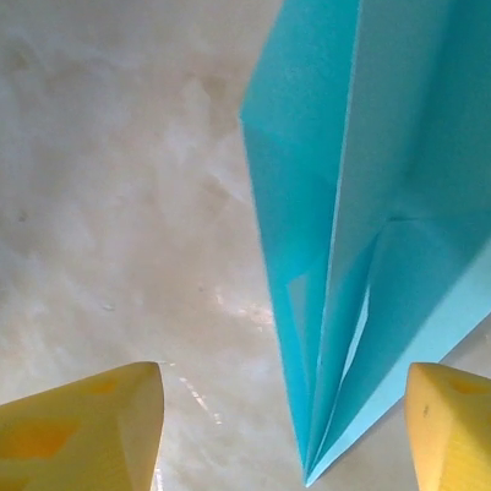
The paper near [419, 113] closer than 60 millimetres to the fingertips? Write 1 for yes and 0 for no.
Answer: 0
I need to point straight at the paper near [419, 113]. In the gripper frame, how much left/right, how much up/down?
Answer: right 38 millimetres; up 37 millimetres
